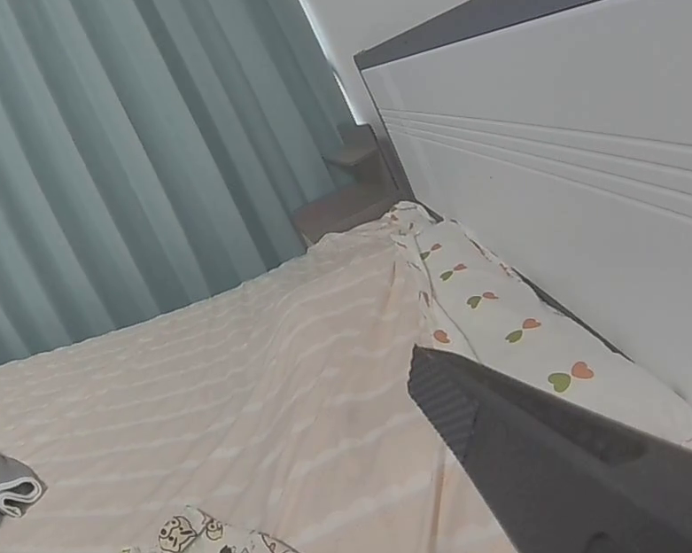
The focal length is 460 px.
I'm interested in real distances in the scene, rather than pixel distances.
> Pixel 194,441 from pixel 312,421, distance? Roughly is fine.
28cm
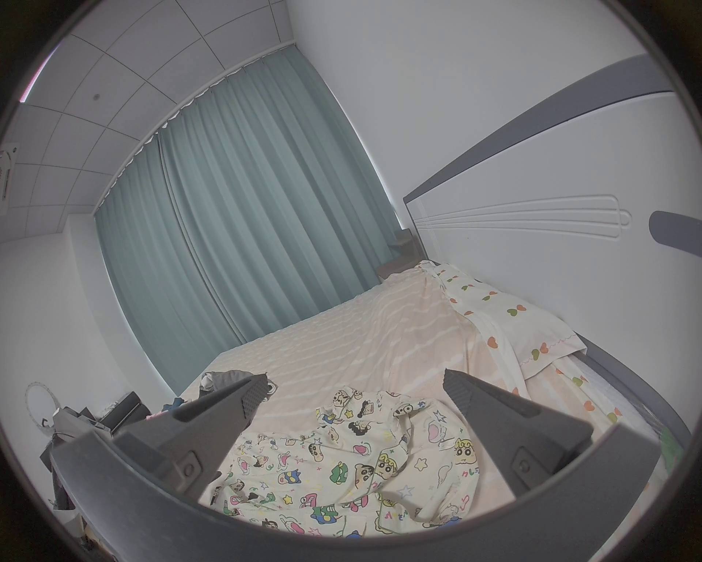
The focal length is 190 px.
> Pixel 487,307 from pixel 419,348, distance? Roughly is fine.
19cm
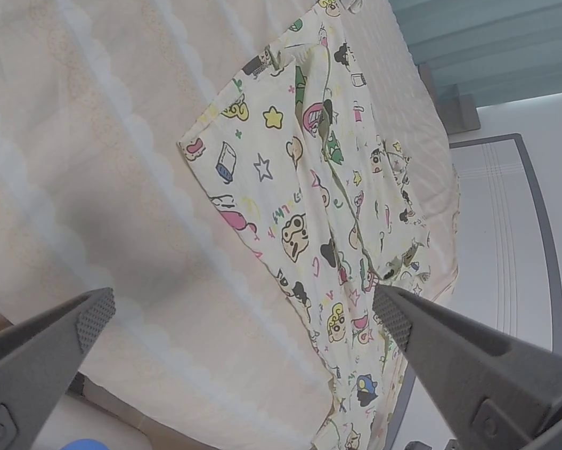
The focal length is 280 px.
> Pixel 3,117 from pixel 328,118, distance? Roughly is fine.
33cm
